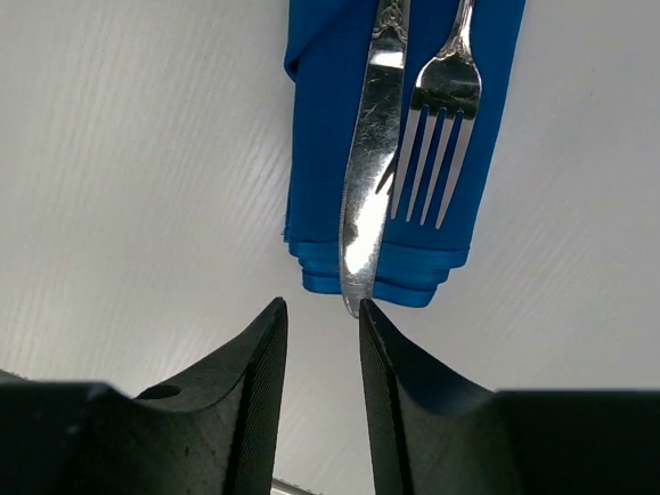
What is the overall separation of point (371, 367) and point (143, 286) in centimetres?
16.0

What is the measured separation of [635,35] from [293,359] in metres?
0.215

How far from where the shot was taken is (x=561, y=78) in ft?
0.608

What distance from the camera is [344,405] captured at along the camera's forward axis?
0.843 ft

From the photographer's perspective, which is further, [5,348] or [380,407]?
[5,348]

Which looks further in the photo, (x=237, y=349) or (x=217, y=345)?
(x=217, y=345)

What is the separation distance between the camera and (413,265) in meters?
0.196

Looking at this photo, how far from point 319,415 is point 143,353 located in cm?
10.7

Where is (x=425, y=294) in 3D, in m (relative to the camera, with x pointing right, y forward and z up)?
(0.043, 0.202, -0.021)

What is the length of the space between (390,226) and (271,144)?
0.209 ft

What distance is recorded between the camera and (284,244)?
21.7 cm

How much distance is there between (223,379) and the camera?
0.082 m

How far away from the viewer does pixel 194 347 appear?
0.796 feet

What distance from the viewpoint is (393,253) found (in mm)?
194

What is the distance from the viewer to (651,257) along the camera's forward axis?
21.7 centimetres

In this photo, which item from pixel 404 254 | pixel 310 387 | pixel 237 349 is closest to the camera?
pixel 237 349

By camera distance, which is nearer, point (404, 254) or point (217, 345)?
point (404, 254)

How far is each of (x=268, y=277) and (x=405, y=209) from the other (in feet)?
0.260

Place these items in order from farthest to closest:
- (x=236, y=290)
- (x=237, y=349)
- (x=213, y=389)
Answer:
(x=236, y=290) > (x=237, y=349) > (x=213, y=389)

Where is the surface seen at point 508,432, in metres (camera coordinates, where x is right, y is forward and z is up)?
(0.014, 0.033, -0.014)

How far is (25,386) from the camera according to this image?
0.035 meters

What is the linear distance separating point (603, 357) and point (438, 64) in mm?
184

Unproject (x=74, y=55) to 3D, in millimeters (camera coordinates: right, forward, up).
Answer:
(-106, 185, 80)
